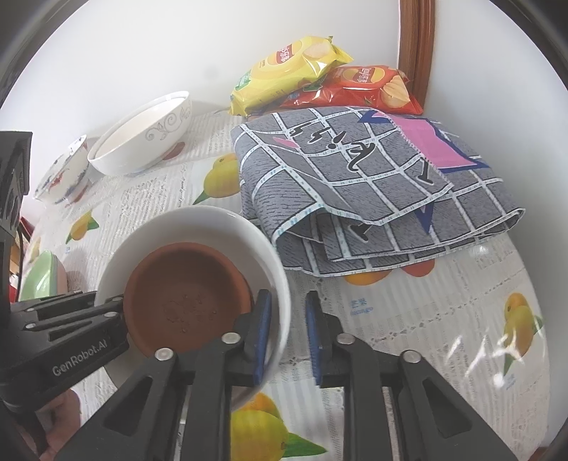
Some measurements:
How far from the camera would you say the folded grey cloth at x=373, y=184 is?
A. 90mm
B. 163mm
B

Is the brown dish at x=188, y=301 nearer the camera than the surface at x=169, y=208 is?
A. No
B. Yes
B

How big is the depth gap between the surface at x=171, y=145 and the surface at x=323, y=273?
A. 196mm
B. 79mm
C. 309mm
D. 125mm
D

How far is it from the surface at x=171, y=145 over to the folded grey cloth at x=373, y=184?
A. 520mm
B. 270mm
B

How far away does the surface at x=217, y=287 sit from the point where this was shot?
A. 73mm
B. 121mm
B

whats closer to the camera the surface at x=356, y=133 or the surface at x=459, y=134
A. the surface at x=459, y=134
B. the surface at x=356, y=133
B

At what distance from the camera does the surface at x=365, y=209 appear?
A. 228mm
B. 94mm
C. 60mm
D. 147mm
D

